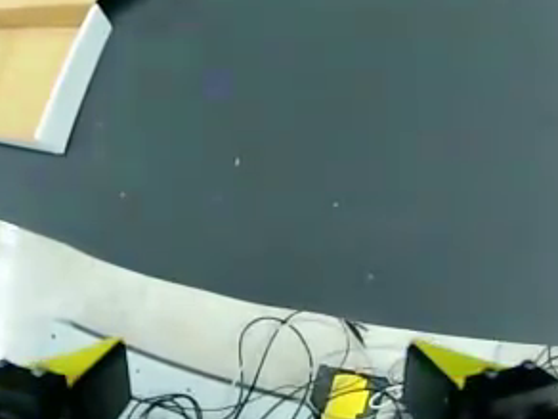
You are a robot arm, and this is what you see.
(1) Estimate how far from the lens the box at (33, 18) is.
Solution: 0.333 m
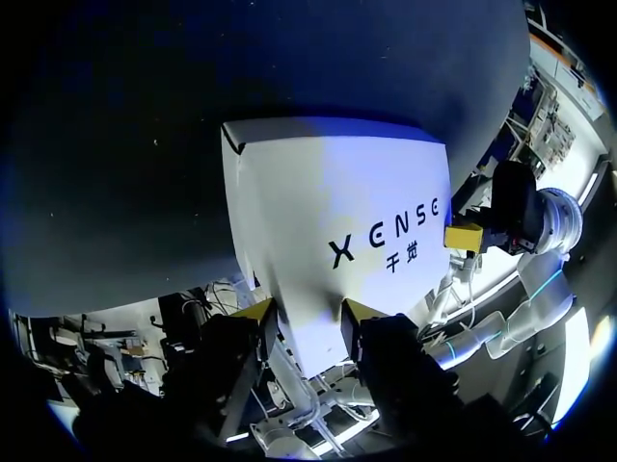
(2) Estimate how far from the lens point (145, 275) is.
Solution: 0.148 m
